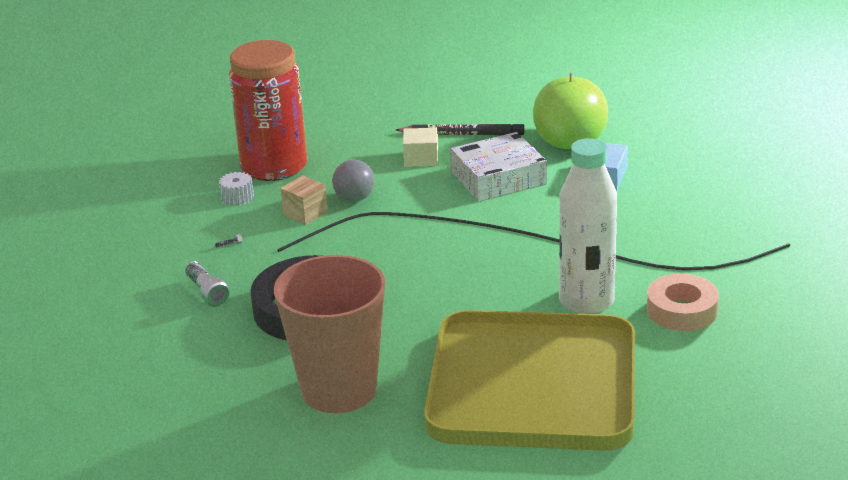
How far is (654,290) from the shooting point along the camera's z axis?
4.481 ft

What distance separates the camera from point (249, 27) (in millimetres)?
1932

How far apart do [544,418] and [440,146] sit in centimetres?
47.7

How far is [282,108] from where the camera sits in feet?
5.100

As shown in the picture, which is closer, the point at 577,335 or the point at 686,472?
the point at 686,472

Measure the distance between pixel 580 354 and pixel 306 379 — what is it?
0.782ft

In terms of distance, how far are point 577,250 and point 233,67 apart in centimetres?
42.4

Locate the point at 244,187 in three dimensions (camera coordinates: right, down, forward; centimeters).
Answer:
(-18.1, -5.3, 155.5)

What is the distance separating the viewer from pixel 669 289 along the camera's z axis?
1373 mm

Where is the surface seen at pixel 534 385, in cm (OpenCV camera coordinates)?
(9.2, 12.1, 128.3)

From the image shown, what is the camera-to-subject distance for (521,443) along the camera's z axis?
1.220 m

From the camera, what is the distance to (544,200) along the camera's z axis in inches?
60.74

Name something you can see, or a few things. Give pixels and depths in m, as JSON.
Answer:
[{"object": "bolt", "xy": [208, 284], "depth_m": 1.397}]

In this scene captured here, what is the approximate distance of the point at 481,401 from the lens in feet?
4.161

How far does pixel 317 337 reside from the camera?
3.987 ft

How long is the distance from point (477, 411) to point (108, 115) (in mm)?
690

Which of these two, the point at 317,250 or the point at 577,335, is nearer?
the point at 577,335
